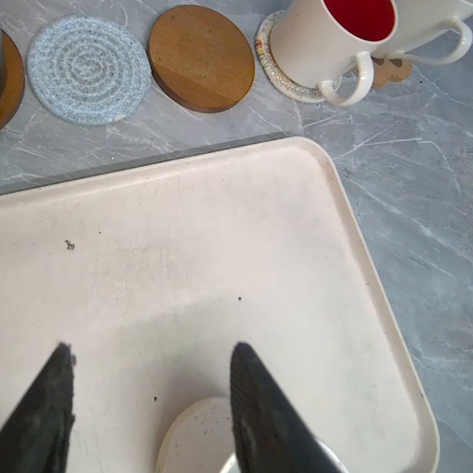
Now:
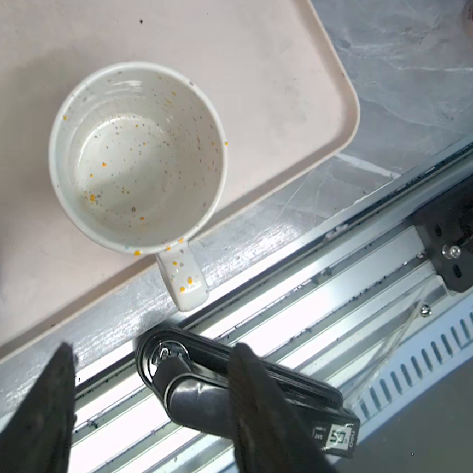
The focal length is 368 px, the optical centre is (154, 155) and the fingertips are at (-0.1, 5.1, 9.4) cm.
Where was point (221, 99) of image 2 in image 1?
[306, 398]
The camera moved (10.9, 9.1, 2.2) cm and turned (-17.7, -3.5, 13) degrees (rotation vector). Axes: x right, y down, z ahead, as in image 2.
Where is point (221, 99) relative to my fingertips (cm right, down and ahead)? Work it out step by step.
Same point in image 1: (306, 398)
Lens distortion: small, but non-square pixels can throw off triangulation
Depth by eye ≈ 29.0 cm
Right of the camera ≈ 5.3 cm
Down from the camera ≈ -4.2 cm
Offset = (right, down, depth) − fingertips = (5.3, -4.2, 29.0) − (-0.1, 5.1, 9.4) = (5.4, -9.3, 19.6) cm
Would the fingertips close on that exact spot? no
